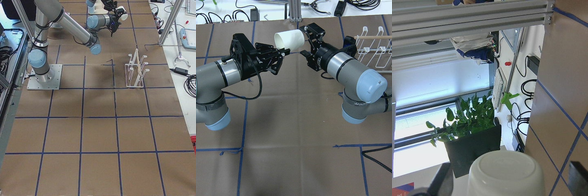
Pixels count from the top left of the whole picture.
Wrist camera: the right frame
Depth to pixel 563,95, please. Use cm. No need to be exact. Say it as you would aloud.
fifty-three centimetres
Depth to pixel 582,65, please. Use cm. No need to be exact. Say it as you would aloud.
forty-three centimetres
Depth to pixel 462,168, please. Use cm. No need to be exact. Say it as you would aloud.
one hundred twenty-one centimetres
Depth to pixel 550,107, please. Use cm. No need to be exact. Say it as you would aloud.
sixty-one centimetres
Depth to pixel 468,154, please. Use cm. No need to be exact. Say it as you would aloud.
one hundred thirteen centimetres
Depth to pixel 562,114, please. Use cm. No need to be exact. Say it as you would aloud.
fifty-six centimetres
